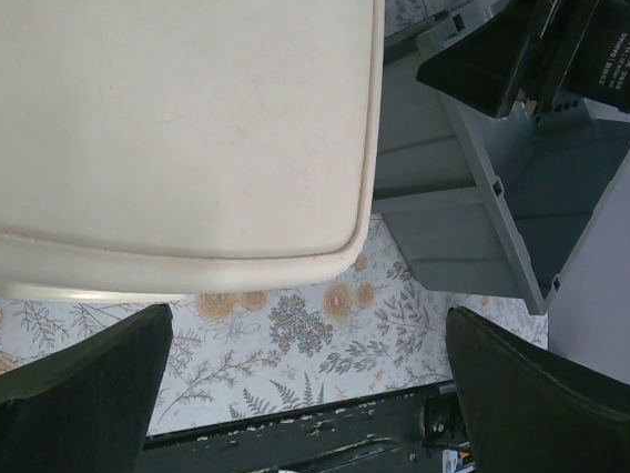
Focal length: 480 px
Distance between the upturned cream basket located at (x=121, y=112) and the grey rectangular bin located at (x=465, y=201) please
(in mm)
That's roughly 331 mm.

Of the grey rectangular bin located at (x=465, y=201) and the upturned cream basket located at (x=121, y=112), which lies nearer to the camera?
The upturned cream basket is nearer the lens.

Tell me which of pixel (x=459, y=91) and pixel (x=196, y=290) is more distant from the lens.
Pixel (x=459, y=91) is further away.

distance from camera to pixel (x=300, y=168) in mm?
About 254 mm.

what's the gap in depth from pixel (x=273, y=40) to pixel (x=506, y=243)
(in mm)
About 199 mm.

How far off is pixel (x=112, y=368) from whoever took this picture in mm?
I'd say 105 mm.

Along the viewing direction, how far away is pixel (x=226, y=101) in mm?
Roughly 229 mm from the viewpoint.

